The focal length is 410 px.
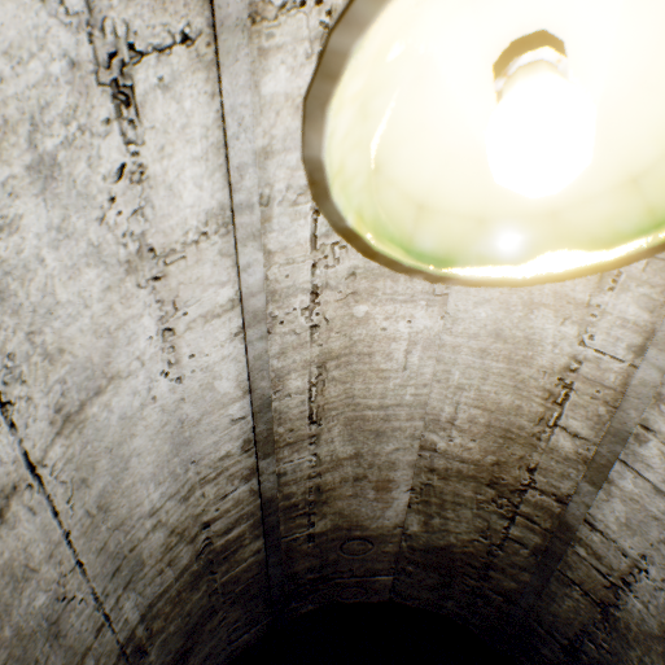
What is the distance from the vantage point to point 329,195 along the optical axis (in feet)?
1.57

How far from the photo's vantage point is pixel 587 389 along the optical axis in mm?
953

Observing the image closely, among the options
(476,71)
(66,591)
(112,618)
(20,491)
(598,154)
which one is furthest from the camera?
(112,618)

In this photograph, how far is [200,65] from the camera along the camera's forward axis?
2.08ft

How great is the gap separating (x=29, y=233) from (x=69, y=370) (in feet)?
0.78

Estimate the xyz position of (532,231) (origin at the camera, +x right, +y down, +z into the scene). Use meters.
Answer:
(0.29, -0.15, 0.60)

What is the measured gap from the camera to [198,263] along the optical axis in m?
0.78

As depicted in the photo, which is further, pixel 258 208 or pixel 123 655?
pixel 123 655

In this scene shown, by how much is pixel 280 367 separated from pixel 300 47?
0.62 metres

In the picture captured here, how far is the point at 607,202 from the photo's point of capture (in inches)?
21.6

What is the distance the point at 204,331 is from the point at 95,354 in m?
0.20

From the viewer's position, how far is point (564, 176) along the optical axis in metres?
0.41

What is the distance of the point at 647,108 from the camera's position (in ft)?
1.55

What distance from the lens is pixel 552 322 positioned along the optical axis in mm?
913

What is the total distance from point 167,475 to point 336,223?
0.75 meters

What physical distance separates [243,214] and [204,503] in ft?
2.50

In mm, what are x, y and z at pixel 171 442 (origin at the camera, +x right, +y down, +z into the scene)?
(-364, 250, 934)

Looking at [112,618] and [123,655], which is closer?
[112,618]

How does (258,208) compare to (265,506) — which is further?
(265,506)

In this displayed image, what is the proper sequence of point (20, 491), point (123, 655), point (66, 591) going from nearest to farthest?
point (20, 491) → point (66, 591) → point (123, 655)

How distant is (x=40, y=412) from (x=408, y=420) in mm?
827

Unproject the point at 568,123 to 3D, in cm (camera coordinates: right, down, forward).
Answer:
(22, -19, 38)

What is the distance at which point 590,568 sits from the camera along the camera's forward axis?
1165 millimetres
